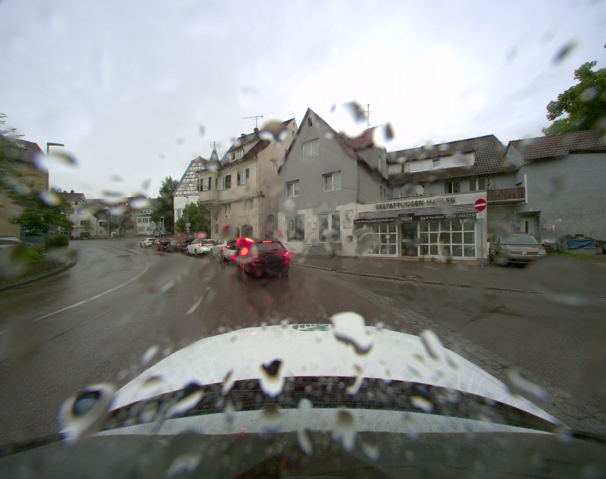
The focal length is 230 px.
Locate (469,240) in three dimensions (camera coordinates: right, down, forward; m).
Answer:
(8.72, 0.11, 12.23)

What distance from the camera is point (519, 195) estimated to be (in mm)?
18269

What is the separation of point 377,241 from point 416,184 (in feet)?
36.9

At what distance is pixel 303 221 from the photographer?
1894cm

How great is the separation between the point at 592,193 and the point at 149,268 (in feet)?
97.4

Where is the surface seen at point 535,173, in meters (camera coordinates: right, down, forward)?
(17.91, -5.00, 17.83)

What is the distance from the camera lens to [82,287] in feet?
25.7

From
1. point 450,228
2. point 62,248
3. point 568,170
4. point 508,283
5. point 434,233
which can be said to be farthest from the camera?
point 568,170

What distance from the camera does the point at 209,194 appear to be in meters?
25.9

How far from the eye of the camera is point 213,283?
7.82 m

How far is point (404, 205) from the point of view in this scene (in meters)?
13.8

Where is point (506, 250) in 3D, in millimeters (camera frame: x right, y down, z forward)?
(10112, 617, 11489)

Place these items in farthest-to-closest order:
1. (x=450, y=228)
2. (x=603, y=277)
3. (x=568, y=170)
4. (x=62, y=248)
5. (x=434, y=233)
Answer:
(x=568, y=170)
(x=62, y=248)
(x=434, y=233)
(x=450, y=228)
(x=603, y=277)

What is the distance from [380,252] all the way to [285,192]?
388 inches

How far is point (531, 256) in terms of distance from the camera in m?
10.7

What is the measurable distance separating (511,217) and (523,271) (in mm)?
12976

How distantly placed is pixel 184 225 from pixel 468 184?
130 feet

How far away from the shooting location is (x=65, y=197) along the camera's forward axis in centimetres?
1379

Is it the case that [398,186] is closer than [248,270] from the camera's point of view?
No

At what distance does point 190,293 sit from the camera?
6.59m

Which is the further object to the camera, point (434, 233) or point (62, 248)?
point (62, 248)

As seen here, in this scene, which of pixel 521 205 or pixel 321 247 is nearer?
pixel 321 247

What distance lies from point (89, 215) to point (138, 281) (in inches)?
3127
